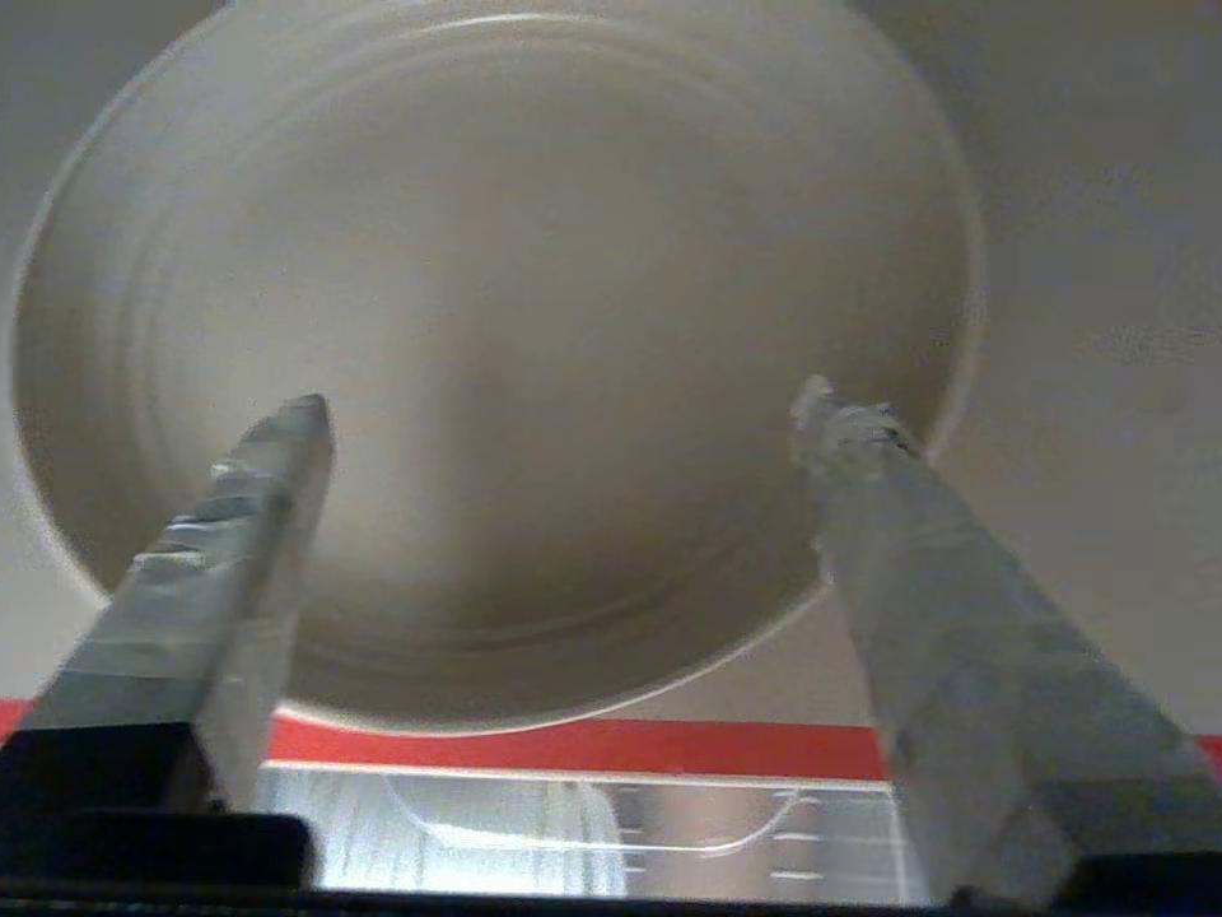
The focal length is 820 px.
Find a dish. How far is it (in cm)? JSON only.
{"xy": [503, 344], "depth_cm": 19.7}
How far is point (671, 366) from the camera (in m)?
0.19
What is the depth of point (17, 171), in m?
0.24
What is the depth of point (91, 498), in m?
0.17
